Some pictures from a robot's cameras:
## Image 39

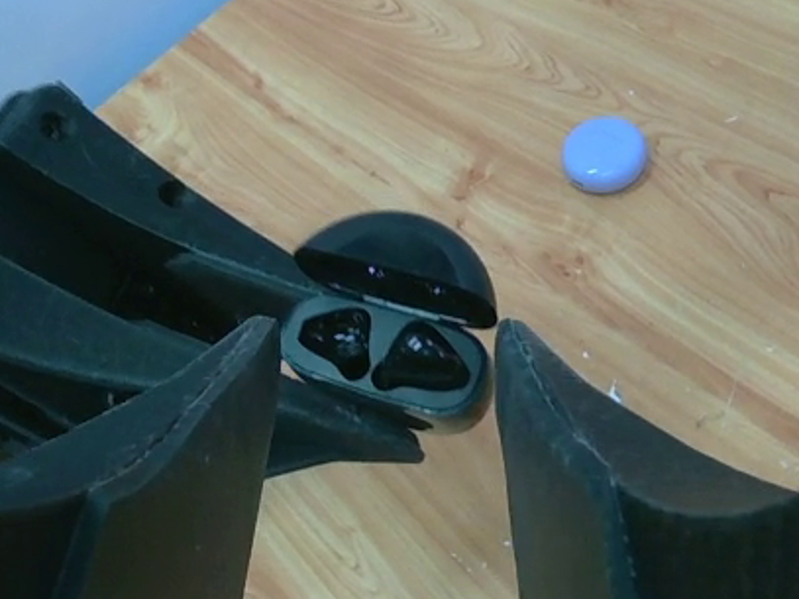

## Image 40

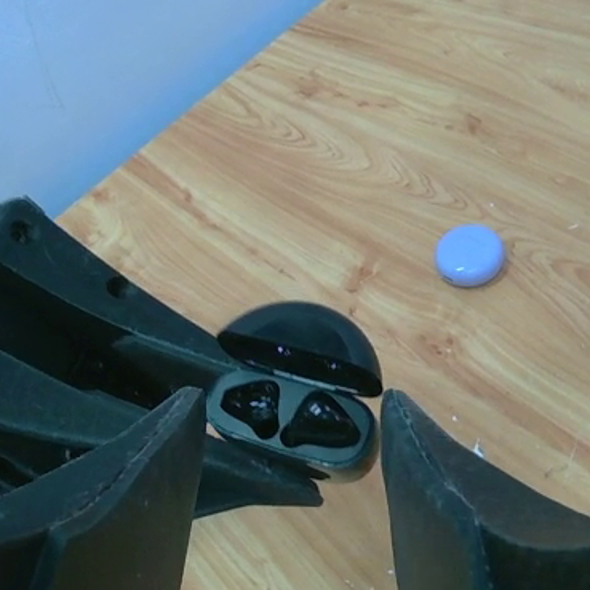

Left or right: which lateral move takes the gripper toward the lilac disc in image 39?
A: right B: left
A
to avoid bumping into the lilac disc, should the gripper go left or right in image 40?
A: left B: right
A
